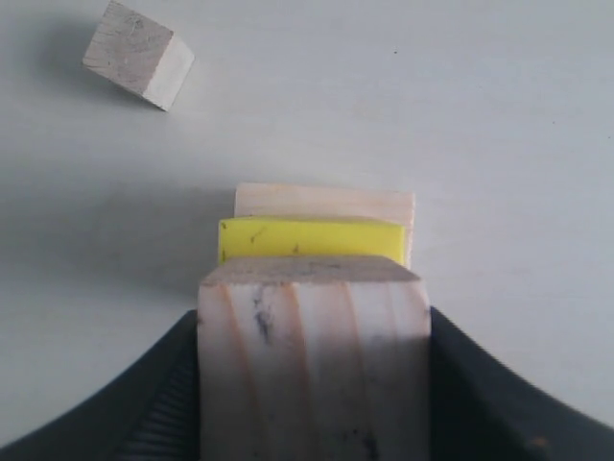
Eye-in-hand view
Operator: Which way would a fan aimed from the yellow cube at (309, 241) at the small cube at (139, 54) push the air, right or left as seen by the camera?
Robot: left
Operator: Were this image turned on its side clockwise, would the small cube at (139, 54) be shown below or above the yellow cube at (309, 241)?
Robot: above
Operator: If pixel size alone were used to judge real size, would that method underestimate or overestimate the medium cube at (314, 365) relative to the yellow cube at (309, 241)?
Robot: overestimate
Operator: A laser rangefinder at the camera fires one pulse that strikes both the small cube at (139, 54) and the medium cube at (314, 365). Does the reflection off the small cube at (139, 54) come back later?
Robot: yes
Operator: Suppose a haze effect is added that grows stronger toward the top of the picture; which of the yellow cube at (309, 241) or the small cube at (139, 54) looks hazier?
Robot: the small cube
